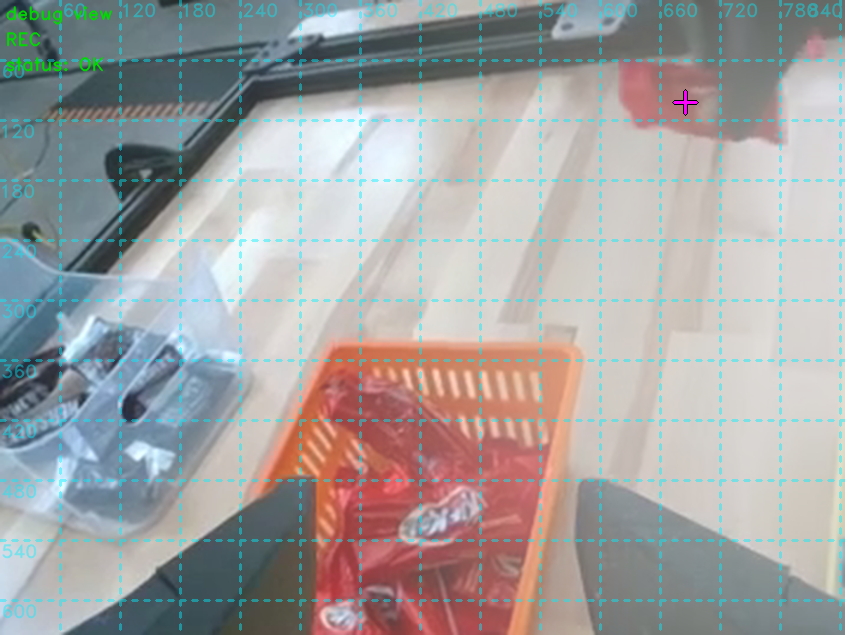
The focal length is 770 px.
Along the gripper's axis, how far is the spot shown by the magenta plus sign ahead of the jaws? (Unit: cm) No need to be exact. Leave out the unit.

28

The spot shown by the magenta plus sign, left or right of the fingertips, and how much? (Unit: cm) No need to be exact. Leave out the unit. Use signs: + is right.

+13

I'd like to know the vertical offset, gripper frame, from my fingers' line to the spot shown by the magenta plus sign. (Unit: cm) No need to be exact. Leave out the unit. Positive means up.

+5

